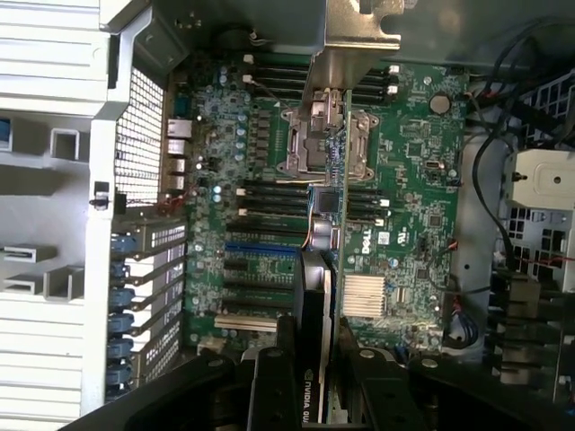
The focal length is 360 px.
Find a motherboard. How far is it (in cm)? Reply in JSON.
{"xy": [258, 179], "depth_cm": 37.6}
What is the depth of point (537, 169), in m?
0.291
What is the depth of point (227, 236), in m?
0.381
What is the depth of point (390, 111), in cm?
37.0
